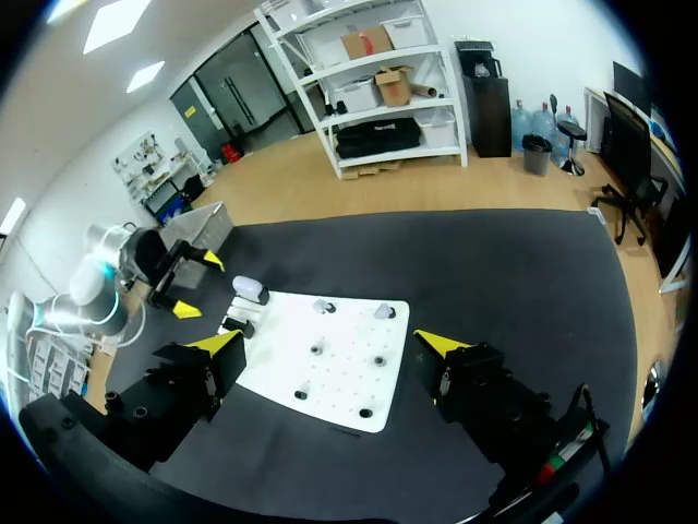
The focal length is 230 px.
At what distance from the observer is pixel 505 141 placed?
1.350m

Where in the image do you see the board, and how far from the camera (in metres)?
[327,377], 0.243 metres

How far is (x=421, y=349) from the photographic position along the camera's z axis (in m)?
0.091

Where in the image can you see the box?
(196,224)

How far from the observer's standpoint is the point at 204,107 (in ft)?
10.845

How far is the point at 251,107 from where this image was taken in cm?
336.7

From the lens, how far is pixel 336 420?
0.204 m

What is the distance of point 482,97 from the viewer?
1.162 metres

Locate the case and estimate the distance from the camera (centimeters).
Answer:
(250, 288), 33.0 centimeters

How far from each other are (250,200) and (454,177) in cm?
220.6

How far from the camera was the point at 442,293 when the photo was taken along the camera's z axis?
26.6 centimetres

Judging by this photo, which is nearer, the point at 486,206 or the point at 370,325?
the point at 370,325

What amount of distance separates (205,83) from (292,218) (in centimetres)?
369.4

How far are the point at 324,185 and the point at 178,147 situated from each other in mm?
3726

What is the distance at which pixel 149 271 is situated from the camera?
0.291 metres

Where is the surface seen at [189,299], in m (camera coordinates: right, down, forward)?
(-0.347, 0.107, 0.461)

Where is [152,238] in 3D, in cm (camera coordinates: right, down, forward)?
(-30.2, -2.6, 29.1)

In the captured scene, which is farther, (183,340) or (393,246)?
(183,340)

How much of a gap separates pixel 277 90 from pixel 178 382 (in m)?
4.196

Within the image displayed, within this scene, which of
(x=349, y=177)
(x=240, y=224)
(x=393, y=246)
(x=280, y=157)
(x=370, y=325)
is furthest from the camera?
(x=280, y=157)
